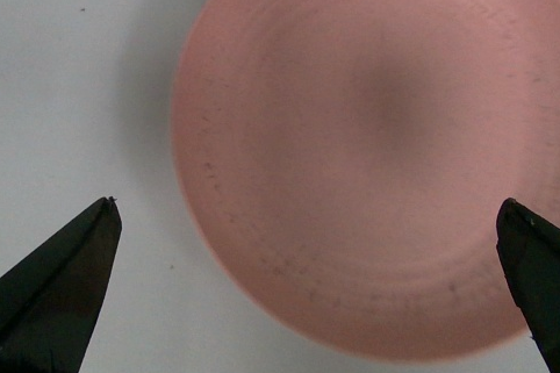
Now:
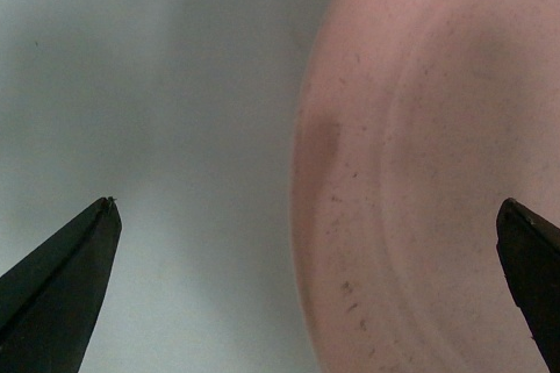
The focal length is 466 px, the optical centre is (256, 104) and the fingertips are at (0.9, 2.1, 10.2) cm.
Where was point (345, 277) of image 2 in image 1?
[207, 160]
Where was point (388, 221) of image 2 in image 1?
[238, 137]
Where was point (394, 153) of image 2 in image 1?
[244, 100]
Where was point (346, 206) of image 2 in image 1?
[213, 125]
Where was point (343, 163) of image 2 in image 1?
[212, 102]
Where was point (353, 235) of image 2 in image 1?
[215, 140]
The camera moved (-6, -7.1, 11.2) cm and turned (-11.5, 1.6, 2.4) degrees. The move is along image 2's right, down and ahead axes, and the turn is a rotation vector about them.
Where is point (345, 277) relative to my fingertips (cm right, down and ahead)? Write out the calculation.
Same point in image 1: (207, 160)
Lens distortion: small
Corrected for the turn = (207, 160) rotated by (11.5, -1.6, -2.4) degrees = (194, 68)
Shift in y = 68 - 277 = -209 px
Pixels from centre = 68 - 104 = -36 px
Depth = (focal length · move down - pixels from centre · move ahead) / shift = (466 · (-7.1) - (-36) · 11.2) / (-209) = (-3308.6 - (-403.2)) / (-209) = -2905.4 / (-209) = 13.9 cm
Right of the camera = (x - centre x) · depth / focal length = (345 - 256) · 13.9 / 466 = 2.7 cm
Down from the camera = (y - centre y) · depth / focal length = (277 - 104) · 13.9 / 466 = 5.2 cm
From the fingertips = (right, down, depth) - fingertips = (2.7, 5.2, 13.9) - (0.9, 2.1, 10.2) = (1.8, 3.1, 3.7) cm
Between the fingers? no
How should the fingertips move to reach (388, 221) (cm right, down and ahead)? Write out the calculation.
Same point in image 1: (238, 137)
Lens distortion: small
Corrected for the turn = (238, 137) rotated by (11.5, -1.6, -2.4) degrees = (224, 44)
Shift in y = 44 - 221 = -177 px
Pixels from centre = 44 - 104 = -60 px
Depth = (focal length · move down - pixels from centre · move ahead) / shift = (466 · (-7.1) - (-60) · 11.2) / (-177) = (-3308.6 - (-672)) / (-177) = -2636.6 / (-177) = 14.9 cm
Right of the camera = (x - centre x) · depth / focal length = (388 - 256) · 14.9 / 466 = 4.2 cm
Down from the camera = (y - centre y) · depth / focal length = (221 - 104) · 14.9 / 466 = 3.7 cm
From the fingertips = (right, down, depth) - fingertips = (4.2, 3.7, 14.9) - (0.9, 2.1, 10.2) = (3.3, 1.6, 4.7) cm
Between the fingers? no
